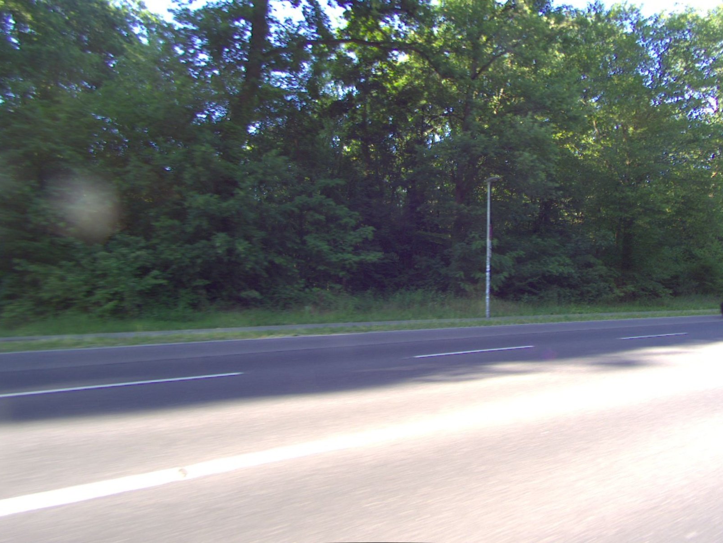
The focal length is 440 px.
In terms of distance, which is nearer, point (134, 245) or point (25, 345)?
point (25, 345)

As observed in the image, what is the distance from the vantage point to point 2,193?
13.5 metres

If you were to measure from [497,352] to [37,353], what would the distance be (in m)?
7.69

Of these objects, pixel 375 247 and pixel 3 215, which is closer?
pixel 3 215

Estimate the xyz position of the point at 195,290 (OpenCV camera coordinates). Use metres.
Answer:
(-5.46, 0.59, 14.96)

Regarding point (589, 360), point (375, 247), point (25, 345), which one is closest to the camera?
point (589, 360)

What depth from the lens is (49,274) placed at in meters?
12.5

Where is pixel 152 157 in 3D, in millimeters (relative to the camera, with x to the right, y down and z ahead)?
(-7045, -3694, 15394)

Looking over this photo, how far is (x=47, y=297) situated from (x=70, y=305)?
2.76 feet

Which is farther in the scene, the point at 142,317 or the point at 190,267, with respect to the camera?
the point at 190,267

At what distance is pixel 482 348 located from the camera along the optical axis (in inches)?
327

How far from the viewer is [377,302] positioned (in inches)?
695

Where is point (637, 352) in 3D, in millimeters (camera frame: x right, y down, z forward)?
(5190, 1455, 8129)

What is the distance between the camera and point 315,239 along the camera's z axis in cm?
1700

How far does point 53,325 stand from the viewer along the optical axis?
11633mm

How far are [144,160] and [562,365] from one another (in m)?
14.1

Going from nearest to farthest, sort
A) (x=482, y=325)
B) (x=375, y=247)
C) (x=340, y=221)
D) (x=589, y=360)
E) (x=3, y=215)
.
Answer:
(x=589, y=360)
(x=482, y=325)
(x=3, y=215)
(x=340, y=221)
(x=375, y=247)

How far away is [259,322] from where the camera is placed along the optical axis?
1144 centimetres

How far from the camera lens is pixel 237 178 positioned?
49.3 ft

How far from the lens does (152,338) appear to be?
359 inches

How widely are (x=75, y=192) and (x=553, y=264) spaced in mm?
20696

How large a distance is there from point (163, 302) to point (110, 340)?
581 centimetres

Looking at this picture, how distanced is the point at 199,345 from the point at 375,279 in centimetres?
1357
